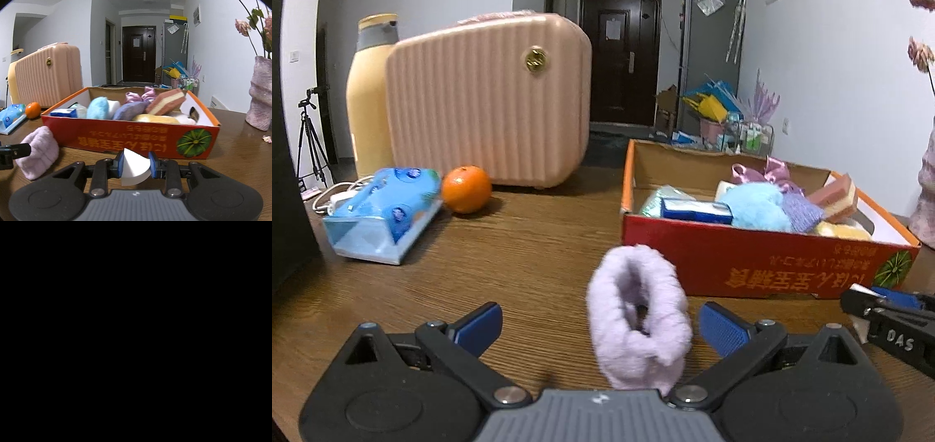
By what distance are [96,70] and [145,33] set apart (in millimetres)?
2438

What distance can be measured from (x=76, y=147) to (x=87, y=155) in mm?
31

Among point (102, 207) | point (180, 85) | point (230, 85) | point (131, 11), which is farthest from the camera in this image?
point (131, 11)

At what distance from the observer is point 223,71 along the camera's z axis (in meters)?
0.984

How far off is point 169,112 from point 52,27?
3.515 m

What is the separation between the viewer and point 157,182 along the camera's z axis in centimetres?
15.8

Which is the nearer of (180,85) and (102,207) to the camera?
(102,207)

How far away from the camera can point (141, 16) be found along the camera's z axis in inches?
144.54

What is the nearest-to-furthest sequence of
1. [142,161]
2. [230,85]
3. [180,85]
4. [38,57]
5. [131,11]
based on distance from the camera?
[142,161] → [38,57] → [230,85] → [180,85] → [131,11]

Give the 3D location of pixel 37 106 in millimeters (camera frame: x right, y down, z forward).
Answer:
(-342, -23, 358)

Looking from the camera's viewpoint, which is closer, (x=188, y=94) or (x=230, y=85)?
(x=188, y=94)

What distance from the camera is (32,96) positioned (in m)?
0.397

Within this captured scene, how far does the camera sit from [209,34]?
1.217 m

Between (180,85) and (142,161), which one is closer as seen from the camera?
(142,161)

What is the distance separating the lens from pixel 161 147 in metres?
0.197

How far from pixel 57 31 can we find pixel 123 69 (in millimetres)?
2799

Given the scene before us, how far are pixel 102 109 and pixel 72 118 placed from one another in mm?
53

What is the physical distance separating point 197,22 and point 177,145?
2.197 m

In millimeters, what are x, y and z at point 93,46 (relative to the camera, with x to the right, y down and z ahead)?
(-903, -1396, 2467)

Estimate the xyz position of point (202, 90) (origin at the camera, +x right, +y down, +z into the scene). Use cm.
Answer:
(88.7, -29.5, 158.9)

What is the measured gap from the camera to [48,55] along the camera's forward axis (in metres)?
0.328

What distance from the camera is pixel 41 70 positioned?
350 mm

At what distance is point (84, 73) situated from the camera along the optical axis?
2.568 metres
